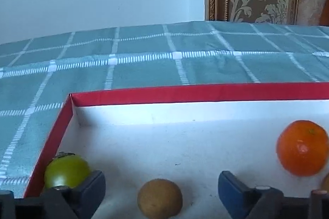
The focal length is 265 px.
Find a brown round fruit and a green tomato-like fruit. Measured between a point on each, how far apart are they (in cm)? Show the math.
Brown round fruit: pixel (159, 199), depth ≈ 14.4 cm
Green tomato-like fruit: pixel (66, 170), depth ≈ 15.3 cm
Difference in the image plane ≈ 5.9 cm
Depth difference = 15.3 - 14.4 = 0.9 cm
Total distance = √(difference in the image plane² + depth difference²) = √(5.9² + 0.9²) = 6.0 cm
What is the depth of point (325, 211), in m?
0.079
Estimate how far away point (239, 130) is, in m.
0.221
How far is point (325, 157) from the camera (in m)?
0.162
